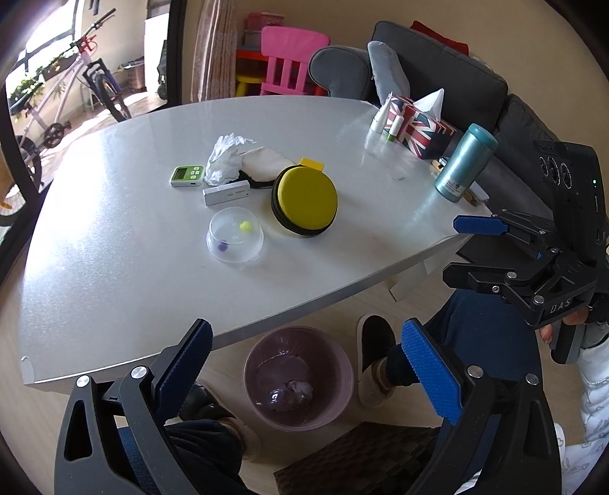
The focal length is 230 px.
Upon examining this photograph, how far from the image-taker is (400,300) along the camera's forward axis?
789 mm

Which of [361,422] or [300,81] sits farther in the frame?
[300,81]

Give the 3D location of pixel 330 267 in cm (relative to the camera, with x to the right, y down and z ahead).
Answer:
(2.4, 1.0, 24.7)

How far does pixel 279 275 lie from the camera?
230mm

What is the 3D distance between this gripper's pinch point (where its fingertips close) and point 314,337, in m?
0.36

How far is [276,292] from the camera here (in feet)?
0.72

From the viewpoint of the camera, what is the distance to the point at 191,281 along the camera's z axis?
20.4 cm

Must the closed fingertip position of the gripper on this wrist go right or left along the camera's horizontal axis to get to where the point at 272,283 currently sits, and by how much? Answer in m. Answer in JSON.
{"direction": "left", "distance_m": 0.034}

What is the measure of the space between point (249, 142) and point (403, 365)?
48.0 cm

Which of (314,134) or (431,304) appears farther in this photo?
(431,304)

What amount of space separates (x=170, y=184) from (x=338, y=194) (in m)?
0.24

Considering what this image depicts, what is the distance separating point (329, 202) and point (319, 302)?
10.9 cm

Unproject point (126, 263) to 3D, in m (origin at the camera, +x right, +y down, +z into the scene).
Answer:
(-0.193, 0.006, 0.195)

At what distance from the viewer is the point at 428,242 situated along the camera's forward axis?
306mm

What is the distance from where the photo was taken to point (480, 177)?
702 millimetres

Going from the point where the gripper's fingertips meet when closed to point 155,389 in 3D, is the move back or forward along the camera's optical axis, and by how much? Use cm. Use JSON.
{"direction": "back", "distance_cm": 7.2}

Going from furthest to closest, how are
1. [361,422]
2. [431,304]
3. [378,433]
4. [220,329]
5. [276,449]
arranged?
[431,304], [361,422], [276,449], [378,433], [220,329]

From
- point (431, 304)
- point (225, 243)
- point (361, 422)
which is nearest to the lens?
point (225, 243)

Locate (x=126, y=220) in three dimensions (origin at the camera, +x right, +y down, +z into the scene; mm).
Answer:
(-223, -47, 222)

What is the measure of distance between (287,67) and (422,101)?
866mm

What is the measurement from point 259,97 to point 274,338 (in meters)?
0.58

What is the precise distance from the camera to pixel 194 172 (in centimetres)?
27.6

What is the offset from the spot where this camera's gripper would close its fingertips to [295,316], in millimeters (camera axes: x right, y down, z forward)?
(-13, 22, 95)

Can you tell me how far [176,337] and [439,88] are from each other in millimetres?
1393

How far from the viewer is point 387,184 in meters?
0.36

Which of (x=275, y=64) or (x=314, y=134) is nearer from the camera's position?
(x=314, y=134)

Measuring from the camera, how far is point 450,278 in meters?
0.14
